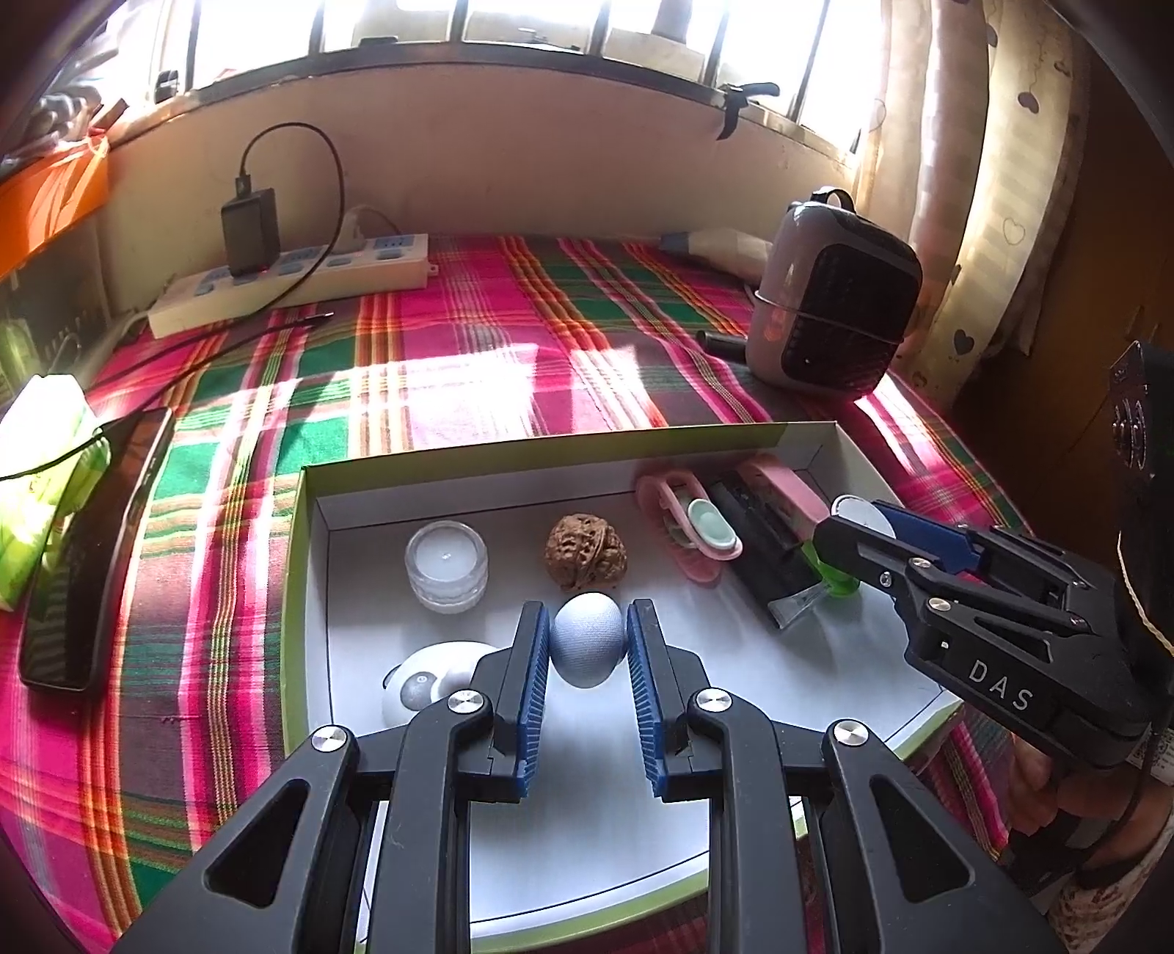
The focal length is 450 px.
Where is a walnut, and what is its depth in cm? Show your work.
Position in the image: (585, 555)
Opposite edges: (544, 558), (622, 544)
Apparent size = sqrt((622 - 544)^2 + (558 - 544)^2) = 79 px
Physical size: about 2.6 cm
Depth = focal length * physical size / apparent size = 450 * 2.6 / 79 = 14.8 cm
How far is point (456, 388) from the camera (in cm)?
22.4
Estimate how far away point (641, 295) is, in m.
0.356
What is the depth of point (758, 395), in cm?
27.4
